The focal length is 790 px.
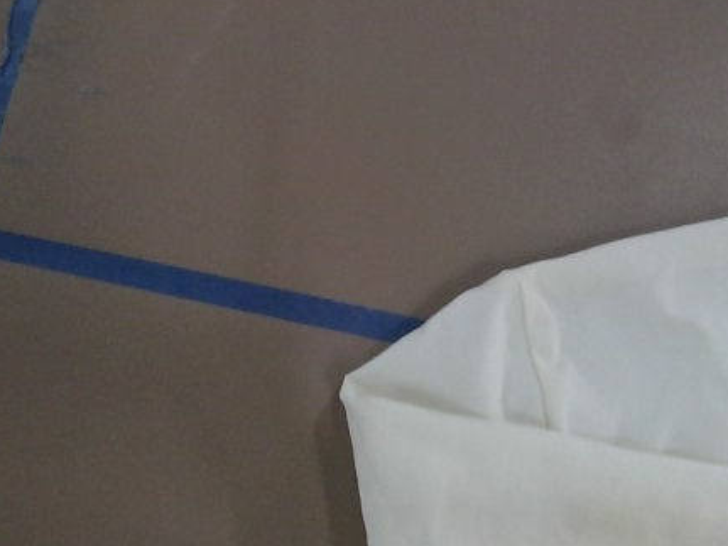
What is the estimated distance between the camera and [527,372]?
10.24 inches

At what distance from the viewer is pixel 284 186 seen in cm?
27.6

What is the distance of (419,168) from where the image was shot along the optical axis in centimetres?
28.1

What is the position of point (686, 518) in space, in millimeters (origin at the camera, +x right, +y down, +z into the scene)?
(105, 80, 255)

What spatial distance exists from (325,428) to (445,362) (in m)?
0.04

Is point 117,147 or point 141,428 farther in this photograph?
point 117,147

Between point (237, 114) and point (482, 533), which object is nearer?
point (482, 533)

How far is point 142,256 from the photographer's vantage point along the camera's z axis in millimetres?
267

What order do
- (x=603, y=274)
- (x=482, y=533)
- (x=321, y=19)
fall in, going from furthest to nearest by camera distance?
(x=321, y=19)
(x=603, y=274)
(x=482, y=533)

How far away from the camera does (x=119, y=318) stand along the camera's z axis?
0.858ft

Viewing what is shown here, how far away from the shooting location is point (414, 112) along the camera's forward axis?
0.938ft

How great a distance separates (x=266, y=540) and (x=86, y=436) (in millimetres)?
67

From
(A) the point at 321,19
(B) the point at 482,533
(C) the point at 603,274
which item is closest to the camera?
(B) the point at 482,533

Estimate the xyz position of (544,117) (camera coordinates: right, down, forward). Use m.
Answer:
(0.065, -0.056, 0.288)

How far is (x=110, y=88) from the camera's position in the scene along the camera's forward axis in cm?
28.0

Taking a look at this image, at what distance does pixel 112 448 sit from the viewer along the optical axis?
0.25 m

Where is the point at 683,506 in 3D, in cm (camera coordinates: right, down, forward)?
(10.4, 7.6, 25.6)

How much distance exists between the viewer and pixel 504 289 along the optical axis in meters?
0.27

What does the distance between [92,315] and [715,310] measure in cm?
21.1

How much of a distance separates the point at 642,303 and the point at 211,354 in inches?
5.76

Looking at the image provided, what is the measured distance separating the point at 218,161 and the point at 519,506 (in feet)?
0.51
